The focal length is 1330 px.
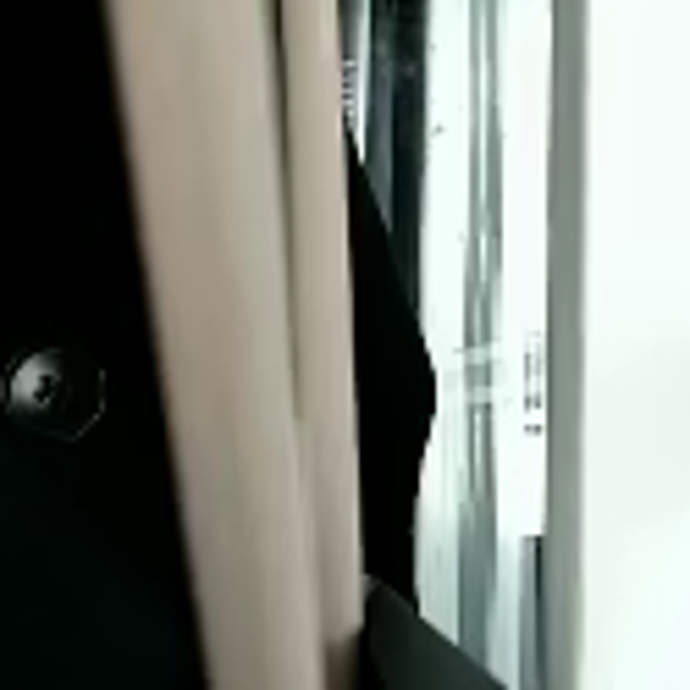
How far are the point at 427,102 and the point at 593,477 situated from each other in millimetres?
100

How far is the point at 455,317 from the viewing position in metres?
0.320

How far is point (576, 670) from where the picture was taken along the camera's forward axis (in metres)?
0.317

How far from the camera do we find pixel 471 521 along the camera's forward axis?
0.313 meters

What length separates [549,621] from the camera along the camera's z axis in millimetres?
317

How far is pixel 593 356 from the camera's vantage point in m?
0.333

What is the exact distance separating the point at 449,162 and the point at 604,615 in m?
0.117

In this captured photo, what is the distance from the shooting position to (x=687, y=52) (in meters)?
0.360

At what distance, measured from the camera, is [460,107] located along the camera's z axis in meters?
0.329

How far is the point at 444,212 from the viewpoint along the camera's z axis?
1.059 feet

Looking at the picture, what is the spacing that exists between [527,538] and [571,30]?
130mm

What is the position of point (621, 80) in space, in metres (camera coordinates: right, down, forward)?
(0.071, -0.068, 0.350)

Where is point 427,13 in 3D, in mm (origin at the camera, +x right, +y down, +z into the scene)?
(20, -80, 329)

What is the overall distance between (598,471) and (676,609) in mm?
40

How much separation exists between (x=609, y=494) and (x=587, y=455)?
1.1 centimetres

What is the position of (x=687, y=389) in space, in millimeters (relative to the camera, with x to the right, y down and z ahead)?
(87, 11, 343)

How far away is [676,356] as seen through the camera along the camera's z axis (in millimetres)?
343

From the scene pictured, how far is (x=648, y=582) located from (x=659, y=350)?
2.32 inches
